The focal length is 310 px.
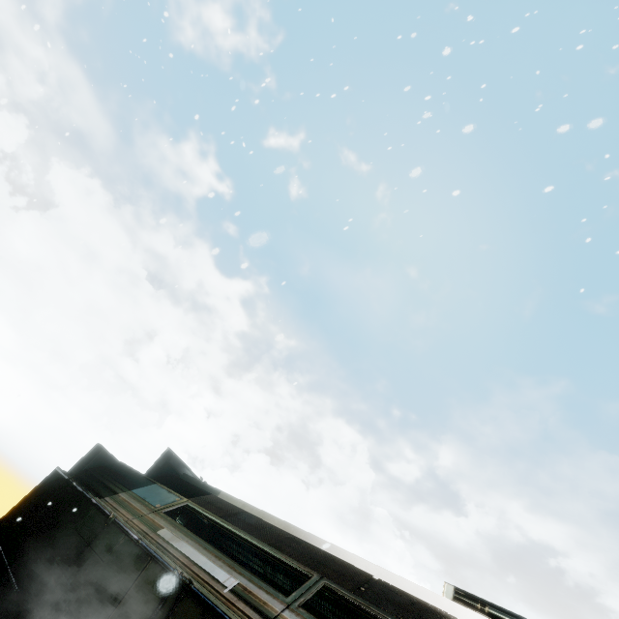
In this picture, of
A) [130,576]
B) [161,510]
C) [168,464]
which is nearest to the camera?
[130,576]

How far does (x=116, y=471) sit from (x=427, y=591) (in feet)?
25.3

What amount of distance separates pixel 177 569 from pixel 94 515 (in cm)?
275

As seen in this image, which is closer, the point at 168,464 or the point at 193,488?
the point at 193,488

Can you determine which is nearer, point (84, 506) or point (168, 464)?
point (84, 506)

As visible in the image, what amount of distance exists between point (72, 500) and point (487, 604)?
9.30 meters

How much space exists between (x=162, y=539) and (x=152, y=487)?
2361 mm

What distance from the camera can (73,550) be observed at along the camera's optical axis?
534 cm

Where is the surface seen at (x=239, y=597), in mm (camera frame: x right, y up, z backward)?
(-924, -3791, -4078)

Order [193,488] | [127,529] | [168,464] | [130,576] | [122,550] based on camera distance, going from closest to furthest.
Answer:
[130,576], [122,550], [127,529], [193,488], [168,464]

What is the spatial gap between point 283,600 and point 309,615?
15.7 inches

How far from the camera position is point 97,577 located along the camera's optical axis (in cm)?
471

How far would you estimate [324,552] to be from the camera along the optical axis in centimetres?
635

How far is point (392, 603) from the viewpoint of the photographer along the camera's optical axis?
5.00 meters

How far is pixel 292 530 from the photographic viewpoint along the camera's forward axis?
7.27 m

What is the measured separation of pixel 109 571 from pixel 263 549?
96.1 inches

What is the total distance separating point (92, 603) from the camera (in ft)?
14.4

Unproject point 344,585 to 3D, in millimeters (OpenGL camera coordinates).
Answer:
(605, -4729, -5301)

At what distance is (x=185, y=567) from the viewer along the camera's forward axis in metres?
4.61

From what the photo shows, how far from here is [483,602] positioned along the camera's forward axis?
693 centimetres

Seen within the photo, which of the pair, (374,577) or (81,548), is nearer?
(81,548)

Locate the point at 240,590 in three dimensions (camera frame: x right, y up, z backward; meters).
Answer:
(-0.94, -3.81, -4.20)

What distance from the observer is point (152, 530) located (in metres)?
5.52
